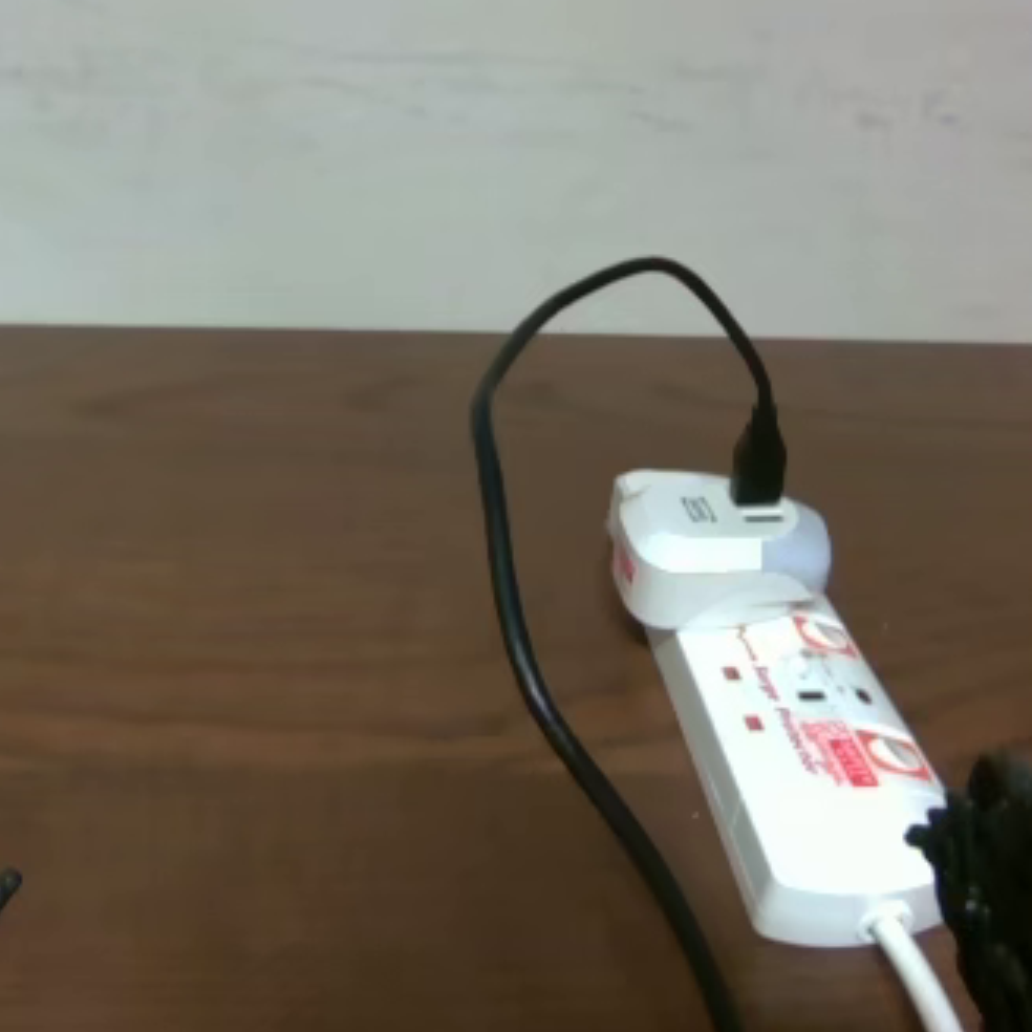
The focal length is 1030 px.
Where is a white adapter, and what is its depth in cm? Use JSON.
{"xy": [813, 766], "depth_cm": 28.7}
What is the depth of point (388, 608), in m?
0.382
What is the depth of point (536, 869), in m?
0.284
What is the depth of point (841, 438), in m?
0.494
